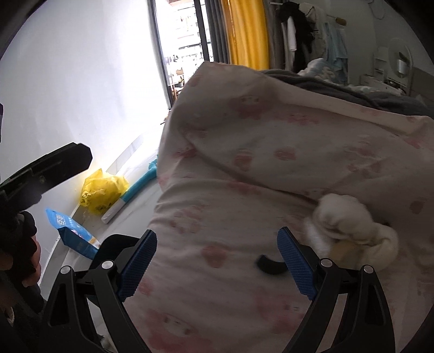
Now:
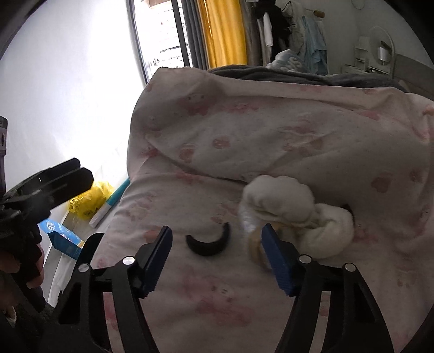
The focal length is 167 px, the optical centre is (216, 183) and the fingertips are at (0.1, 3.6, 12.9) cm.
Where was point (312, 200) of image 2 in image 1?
[371, 220]
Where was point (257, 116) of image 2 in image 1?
[321, 130]
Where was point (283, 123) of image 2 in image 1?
[347, 143]
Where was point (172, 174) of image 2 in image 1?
[223, 182]
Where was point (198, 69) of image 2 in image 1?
[251, 70]
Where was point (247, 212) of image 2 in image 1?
[316, 229]
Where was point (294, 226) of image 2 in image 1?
[357, 243]
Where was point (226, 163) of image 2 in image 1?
[291, 176]
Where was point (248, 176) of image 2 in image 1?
[312, 191]
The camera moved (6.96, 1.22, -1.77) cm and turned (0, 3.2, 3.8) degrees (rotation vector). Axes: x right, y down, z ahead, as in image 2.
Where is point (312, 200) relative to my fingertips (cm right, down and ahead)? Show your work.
In image 1: (371, 220)
Lens distortion: too large to triangulate
Depth ≈ 14.3 cm
Right of the camera ≈ 9.3 cm
Down from the camera ≈ 1.7 cm
From the fingertips = (right, down, depth) - fingertips = (9.3, 1.7, 14.3) - (0.1, 3.6, 12.9) = (9.2, -1.9, 1.4) cm
Would the fingertips close on that exact spot? no
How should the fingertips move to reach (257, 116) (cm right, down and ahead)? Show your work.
In image 1: (321, 130)
Lens distortion: too large to triangulate
Depth ≈ 21.3 cm
Right of the camera ≈ 5.6 cm
Down from the camera ≈ -9.3 cm
From the fingertips = (right, down, depth) - fingertips = (5.6, -9.3, 21.3) - (0.1, 3.6, 12.9) = (5.5, -12.9, 8.4) cm
Would the fingertips close on that exact spot? no
